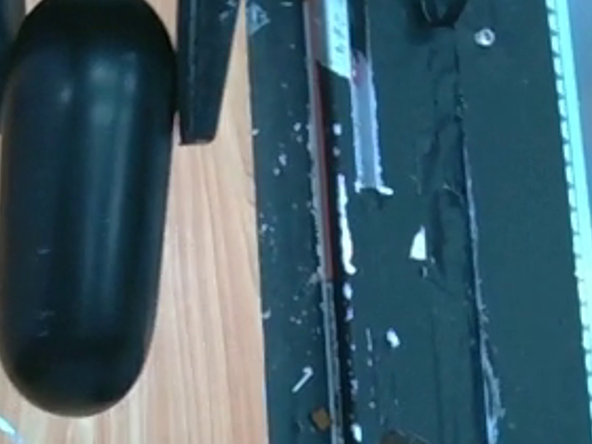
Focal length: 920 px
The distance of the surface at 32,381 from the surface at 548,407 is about 13 inches.
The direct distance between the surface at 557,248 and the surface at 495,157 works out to 2 inches.
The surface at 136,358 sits 5 inches from the camera.
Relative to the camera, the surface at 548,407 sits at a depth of 16 inches.
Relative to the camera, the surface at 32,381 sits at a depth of 5 inches.
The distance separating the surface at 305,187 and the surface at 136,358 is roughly 11 inches.
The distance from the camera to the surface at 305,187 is 17 inches.
